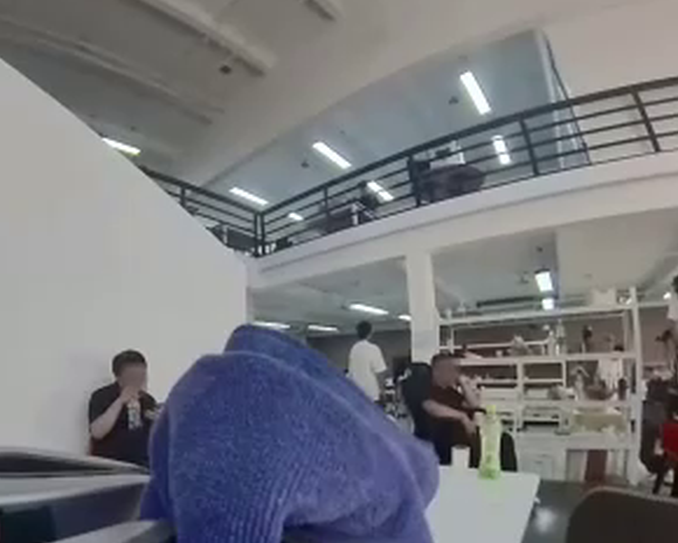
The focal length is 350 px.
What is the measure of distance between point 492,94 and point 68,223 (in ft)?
21.661

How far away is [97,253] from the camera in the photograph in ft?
6.081

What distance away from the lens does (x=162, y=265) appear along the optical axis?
228.7 centimetres

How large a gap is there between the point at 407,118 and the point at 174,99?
4.304 meters

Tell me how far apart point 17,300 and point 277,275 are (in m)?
3.853

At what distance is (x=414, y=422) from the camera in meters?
2.787

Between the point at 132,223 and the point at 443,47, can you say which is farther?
the point at 443,47

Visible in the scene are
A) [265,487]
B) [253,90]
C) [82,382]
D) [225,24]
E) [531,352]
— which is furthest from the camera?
[253,90]

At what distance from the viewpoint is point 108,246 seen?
1.944 m

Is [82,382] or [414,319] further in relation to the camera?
[414,319]

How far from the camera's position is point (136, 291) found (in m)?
2.054

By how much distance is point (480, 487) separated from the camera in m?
0.901

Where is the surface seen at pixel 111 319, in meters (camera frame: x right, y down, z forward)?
(-1.373, 0.253, 1.836)

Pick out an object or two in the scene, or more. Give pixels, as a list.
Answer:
- cloth (274, 499)

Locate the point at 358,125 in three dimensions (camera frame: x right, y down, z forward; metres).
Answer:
(0.444, -2.714, 6.776)

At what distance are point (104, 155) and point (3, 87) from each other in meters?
0.806

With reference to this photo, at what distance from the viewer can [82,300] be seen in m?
1.698

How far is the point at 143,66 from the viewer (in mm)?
5307
